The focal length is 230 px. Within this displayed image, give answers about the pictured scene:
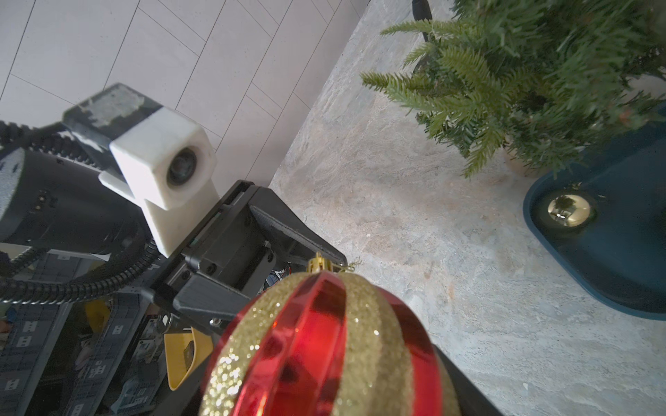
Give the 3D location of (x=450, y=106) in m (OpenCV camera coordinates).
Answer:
(0.105, -0.087, 0.192)

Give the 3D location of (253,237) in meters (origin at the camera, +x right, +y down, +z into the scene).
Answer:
(-0.054, 0.013, 0.181)

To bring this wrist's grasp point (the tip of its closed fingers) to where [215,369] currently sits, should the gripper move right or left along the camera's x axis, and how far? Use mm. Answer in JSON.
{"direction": "left", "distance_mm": 29}

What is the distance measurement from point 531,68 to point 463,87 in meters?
0.045

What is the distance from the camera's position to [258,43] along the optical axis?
2.081 ft

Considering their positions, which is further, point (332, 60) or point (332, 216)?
point (332, 60)

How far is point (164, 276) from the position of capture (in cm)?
14.4

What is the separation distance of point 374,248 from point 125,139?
0.440 meters

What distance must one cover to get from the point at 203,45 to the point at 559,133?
70.9 cm

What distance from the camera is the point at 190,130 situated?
0.100 m

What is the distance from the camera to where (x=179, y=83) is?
0.586m

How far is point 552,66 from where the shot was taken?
16.8 cm

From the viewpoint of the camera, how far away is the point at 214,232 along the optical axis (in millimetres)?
157

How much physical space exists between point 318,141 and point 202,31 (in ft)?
1.211

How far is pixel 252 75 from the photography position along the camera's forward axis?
26.11 inches

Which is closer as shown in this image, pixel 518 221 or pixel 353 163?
pixel 518 221

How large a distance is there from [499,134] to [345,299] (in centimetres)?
20.8

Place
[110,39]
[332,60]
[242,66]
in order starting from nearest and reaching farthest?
[110,39]
[242,66]
[332,60]

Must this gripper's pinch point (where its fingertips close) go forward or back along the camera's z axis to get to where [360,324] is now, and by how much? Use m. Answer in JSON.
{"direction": "back", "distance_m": 0.032}

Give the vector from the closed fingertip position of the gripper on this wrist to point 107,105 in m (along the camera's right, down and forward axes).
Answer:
(-0.089, -0.094, 0.000)

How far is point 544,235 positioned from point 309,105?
0.711 meters

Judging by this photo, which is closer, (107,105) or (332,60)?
(107,105)

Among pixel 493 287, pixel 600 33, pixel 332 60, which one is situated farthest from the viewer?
pixel 332 60

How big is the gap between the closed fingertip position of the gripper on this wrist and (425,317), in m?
0.355

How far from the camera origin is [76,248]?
6.53 inches

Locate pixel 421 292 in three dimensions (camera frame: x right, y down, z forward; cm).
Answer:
(17.0, 11.8, 40.4)

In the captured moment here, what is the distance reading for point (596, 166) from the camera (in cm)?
29.1
